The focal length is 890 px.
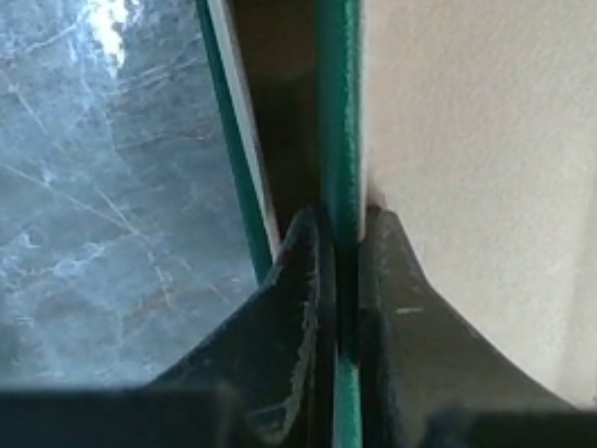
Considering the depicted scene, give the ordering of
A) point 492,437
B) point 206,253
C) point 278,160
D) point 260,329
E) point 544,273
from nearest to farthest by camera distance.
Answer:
point 492,437 < point 260,329 < point 544,273 < point 278,160 < point 206,253

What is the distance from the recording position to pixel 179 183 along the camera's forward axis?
240 millimetres

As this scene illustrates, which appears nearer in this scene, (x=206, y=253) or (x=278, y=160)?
(x=278, y=160)

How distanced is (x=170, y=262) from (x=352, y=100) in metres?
0.149

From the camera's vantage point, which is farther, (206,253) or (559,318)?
(206,253)

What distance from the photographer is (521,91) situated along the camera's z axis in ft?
0.452

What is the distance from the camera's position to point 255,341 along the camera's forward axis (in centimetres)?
8.9

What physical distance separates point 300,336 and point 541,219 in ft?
0.259

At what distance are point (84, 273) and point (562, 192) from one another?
0.150 m

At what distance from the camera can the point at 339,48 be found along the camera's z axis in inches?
4.51

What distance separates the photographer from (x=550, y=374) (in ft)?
0.609

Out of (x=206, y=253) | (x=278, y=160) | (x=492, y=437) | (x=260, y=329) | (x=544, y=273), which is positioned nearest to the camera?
(x=492, y=437)

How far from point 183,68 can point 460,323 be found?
14.1cm

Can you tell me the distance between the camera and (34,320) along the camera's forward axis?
26.6cm

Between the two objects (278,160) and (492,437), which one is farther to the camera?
(278,160)

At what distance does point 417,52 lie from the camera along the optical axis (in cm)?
13.1

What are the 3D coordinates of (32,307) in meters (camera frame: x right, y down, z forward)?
(-0.075, 0.023, 0.263)

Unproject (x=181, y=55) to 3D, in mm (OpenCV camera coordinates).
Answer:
(-28, -41, 214)

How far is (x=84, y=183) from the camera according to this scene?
23.6 centimetres

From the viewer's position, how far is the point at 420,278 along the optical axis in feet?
0.350

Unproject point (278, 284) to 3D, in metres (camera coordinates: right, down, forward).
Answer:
(-0.002, 0.007, 0.105)

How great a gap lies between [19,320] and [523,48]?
183mm
